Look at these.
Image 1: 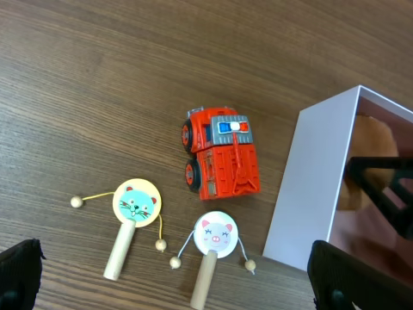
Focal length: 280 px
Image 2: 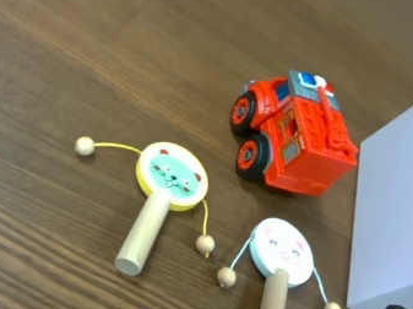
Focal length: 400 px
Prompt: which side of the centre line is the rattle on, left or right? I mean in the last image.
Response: right

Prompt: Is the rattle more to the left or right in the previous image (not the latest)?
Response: left

